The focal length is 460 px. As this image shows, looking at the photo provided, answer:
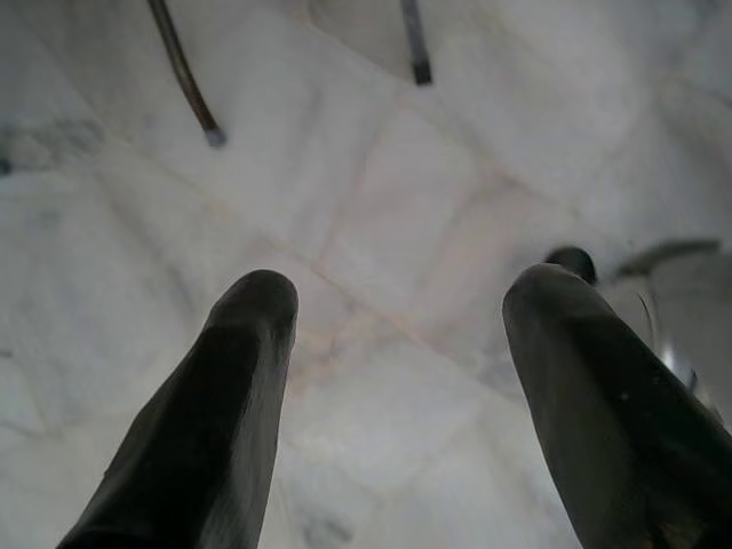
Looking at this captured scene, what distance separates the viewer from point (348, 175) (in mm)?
618

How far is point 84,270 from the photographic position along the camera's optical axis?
0.725 m

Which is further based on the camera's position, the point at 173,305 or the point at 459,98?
the point at 173,305

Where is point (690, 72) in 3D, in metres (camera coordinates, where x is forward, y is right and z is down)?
(0.547, 0.388, -0.245)

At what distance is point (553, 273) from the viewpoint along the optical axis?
0.317 ft

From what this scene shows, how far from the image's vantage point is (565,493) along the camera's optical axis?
0.251 feet

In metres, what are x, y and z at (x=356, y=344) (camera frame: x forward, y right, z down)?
(0.641, -0.013, 0.094)

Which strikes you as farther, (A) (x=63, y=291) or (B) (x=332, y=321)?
(A) (x=63, y=291)

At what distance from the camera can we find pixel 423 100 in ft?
1.958

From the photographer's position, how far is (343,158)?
0.618m

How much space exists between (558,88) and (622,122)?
0.088 m

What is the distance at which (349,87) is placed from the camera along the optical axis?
0.613 m

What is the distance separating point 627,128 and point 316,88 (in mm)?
399

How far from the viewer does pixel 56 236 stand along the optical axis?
74.5cm

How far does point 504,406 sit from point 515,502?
0.132 m

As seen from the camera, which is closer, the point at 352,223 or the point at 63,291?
the point at 352,223

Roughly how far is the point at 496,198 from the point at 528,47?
0.192 meters

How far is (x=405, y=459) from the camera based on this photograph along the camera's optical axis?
64.0cm

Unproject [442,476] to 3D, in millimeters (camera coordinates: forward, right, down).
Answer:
(632, 104, 273)

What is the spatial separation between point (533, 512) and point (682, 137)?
513mm

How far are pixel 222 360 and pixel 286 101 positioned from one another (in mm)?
622
